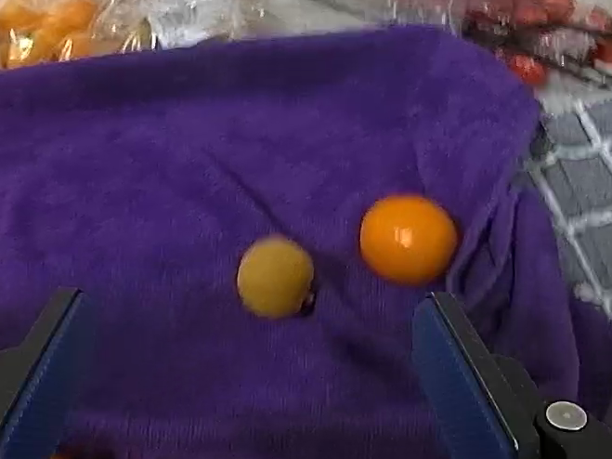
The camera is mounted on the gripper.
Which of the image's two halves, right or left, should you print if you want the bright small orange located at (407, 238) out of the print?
left

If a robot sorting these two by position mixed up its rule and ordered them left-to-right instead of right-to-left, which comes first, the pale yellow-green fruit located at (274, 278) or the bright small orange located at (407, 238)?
the pale yellow-green fruit

